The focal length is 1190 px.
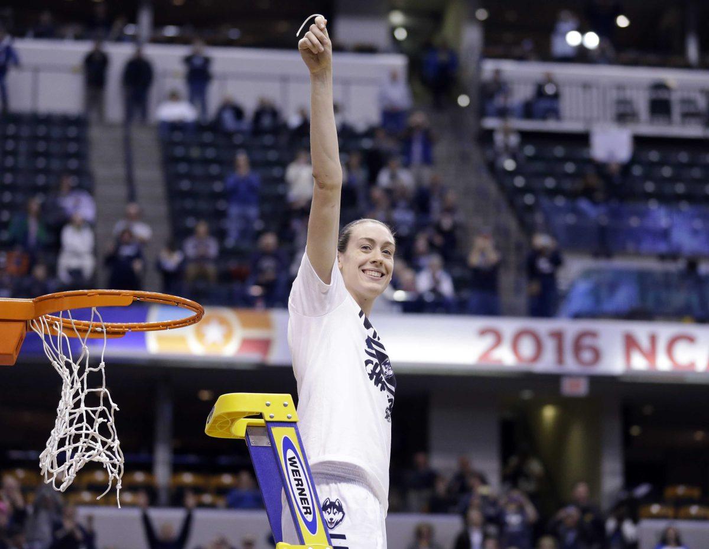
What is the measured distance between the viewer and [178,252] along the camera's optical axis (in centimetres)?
1656

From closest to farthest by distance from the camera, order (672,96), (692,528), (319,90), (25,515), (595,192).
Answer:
1. (319,90)
2. (25,515)
3. (692,528)
4. (595,192)
5. (672,96)

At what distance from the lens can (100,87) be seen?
22.6 metres

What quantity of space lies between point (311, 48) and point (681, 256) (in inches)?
606

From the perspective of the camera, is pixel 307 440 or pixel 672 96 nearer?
pixel 307 440

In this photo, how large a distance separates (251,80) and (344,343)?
19656 millimetres

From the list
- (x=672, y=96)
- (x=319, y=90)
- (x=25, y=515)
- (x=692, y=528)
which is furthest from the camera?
(x=672, y=96)

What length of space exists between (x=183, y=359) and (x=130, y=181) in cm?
496

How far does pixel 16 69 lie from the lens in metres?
22.3

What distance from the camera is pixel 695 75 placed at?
82.7ft

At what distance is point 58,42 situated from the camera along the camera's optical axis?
75.9ft

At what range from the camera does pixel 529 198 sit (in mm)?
19922

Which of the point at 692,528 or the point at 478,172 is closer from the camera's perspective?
the point at 692,528

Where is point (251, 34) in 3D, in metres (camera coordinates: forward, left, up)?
(26.02, 2.23, 5.23)

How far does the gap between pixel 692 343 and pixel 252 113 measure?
384 inches

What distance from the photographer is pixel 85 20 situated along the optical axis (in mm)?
26266

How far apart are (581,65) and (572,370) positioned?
35.1 feet

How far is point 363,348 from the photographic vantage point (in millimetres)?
4262

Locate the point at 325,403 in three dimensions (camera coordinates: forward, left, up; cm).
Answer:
(409, 10, -44)

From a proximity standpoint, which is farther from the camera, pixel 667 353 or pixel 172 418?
pixel 172 418

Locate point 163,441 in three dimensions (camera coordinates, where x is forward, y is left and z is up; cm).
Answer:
(1658, 265, -232)

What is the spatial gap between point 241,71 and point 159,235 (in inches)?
228

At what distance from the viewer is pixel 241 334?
15484 mm
